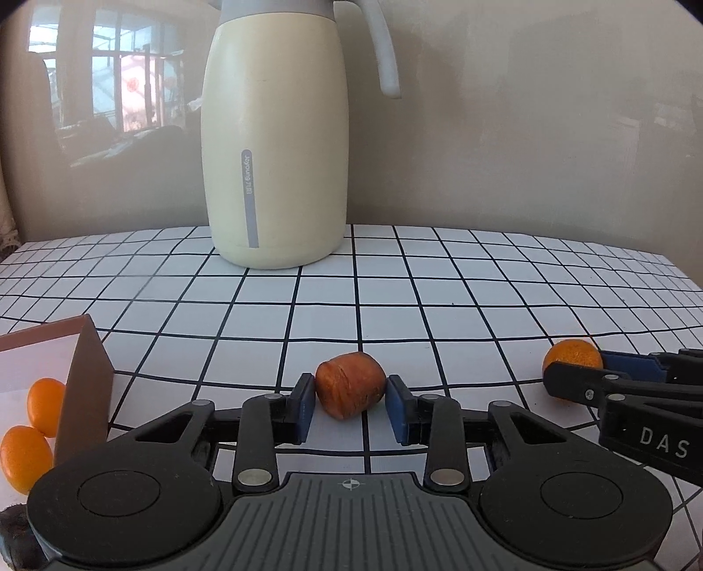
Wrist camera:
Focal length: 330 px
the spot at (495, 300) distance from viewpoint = 25 cm
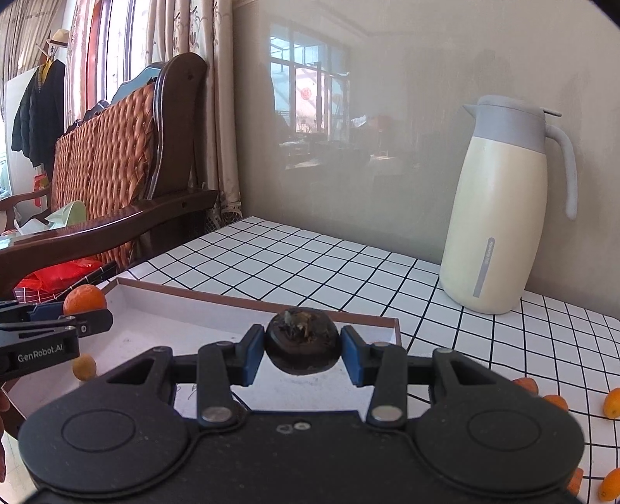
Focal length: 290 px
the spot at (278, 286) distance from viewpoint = 39 cm
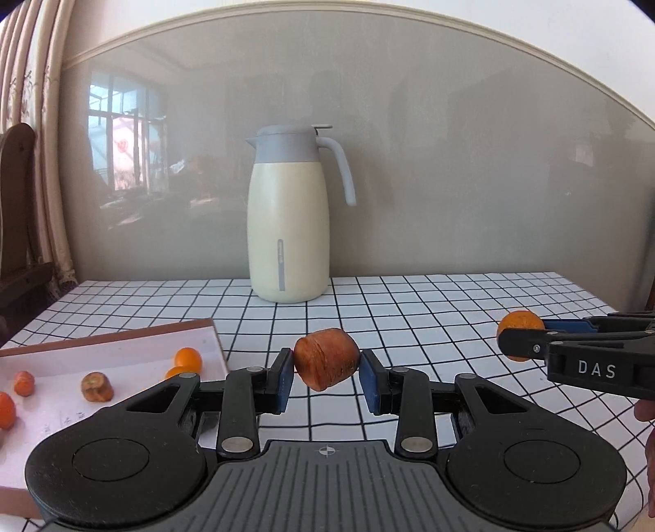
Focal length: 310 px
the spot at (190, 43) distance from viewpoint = 42 cm
